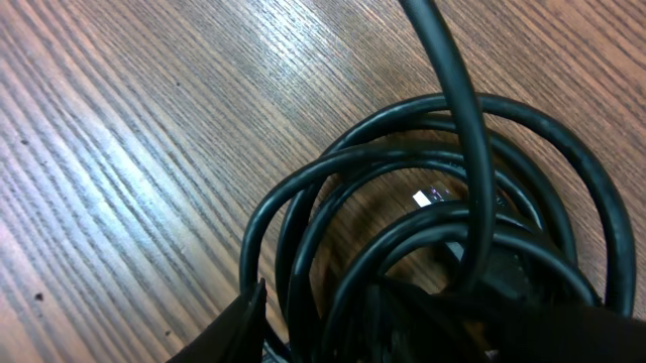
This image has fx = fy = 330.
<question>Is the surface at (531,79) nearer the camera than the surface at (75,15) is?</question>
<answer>Yes.</answer>
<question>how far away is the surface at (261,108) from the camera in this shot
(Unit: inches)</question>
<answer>5.0</answer>
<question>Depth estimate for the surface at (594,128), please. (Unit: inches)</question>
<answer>4.3</answer>
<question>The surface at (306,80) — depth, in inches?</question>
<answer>4.9</answer>
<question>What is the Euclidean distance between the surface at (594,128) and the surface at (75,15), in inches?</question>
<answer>8.1</answer>
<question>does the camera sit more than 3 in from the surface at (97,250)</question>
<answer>Yes.</answer>
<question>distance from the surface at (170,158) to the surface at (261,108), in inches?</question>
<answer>1.7</answer>
